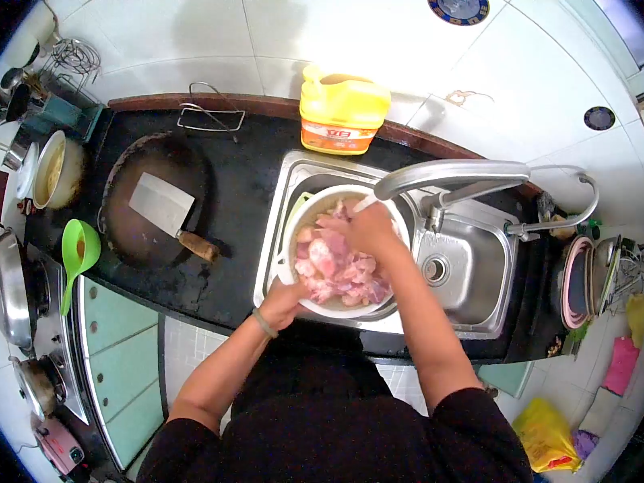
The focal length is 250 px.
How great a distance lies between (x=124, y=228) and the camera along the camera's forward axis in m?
0.471

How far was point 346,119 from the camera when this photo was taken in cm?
37.6

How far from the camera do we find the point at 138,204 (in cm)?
46.7

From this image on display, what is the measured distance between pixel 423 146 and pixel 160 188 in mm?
626

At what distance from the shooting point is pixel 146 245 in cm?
48.1

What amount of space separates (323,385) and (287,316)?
0.325 metres

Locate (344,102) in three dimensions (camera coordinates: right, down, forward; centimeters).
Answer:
(3.5, -22.3, 34.8)

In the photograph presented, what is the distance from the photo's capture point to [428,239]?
727mm

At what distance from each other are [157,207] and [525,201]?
0.977 m

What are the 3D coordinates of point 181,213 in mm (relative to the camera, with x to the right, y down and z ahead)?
(-301, -60, 464)

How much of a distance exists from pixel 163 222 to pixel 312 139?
37.3 centimetres

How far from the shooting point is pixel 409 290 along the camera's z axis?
0.323 meters

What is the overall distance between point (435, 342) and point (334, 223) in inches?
10.18

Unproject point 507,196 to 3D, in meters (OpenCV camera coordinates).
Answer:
(0.531, -0.129, 0.552)

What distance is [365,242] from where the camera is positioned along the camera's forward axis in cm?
37.9

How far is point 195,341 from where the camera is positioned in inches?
47.47

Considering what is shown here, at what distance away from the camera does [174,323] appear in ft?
3.895
